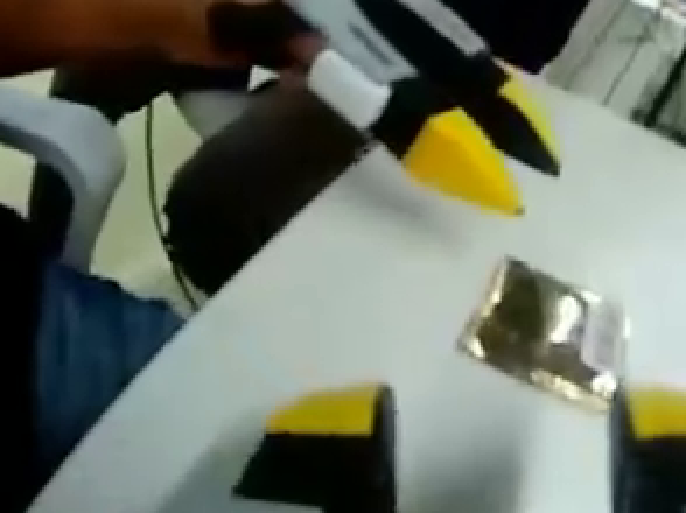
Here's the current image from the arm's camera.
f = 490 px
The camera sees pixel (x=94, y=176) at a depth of 14.0 in.
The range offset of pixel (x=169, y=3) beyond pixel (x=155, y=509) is 3.9 in.
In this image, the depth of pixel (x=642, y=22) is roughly 50.7 in.
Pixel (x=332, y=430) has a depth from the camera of 3.8 in.
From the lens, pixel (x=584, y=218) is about 9.6 in away.
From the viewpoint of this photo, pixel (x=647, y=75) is 53.8 in away.
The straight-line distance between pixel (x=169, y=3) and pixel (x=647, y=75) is 66.6 in.
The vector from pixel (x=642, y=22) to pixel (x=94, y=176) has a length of 66.3 in.
